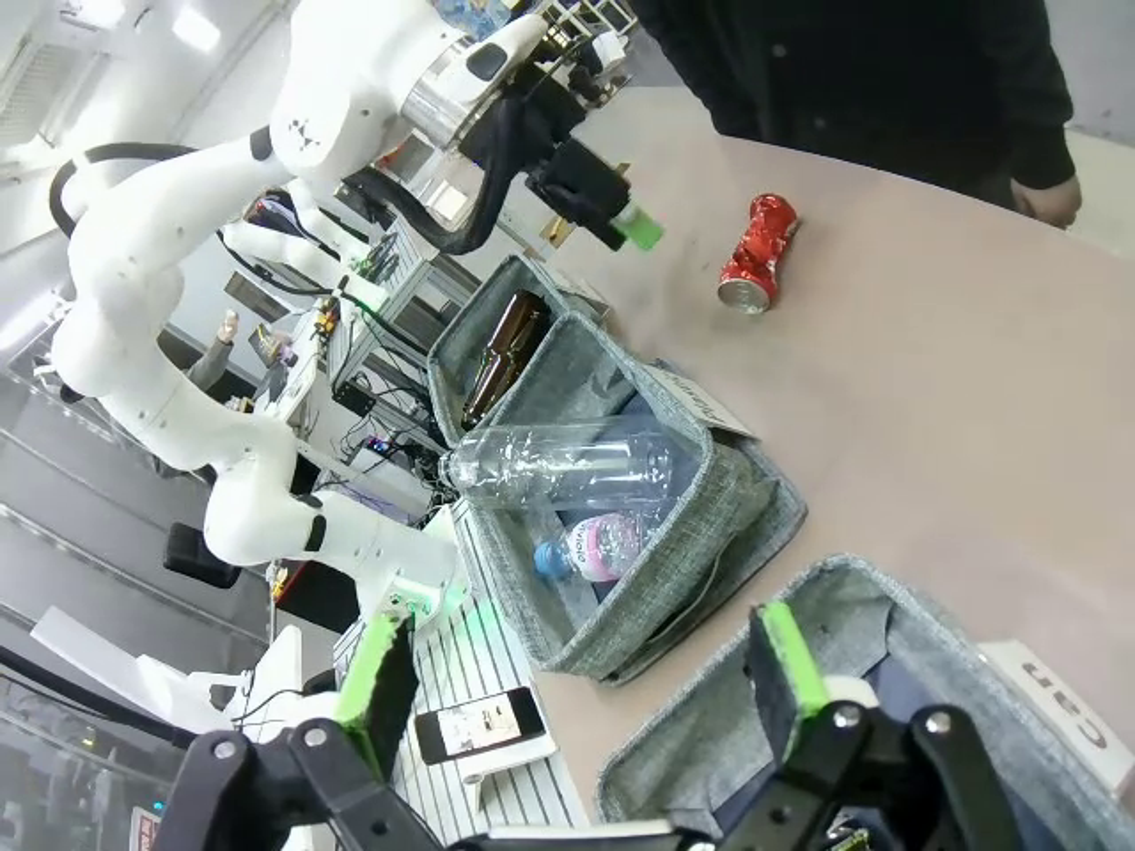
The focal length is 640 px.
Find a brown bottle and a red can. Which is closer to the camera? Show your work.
Brown bottle: pixel (522, 327), depth ≈ 87.9 cm
Red can: pixel (747, 288), depth ≈ 57.5 cm
Depths: 57.5 < 87.9
Closer: red can
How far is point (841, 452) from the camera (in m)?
0.454
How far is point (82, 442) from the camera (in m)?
3.625
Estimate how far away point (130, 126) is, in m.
3.264
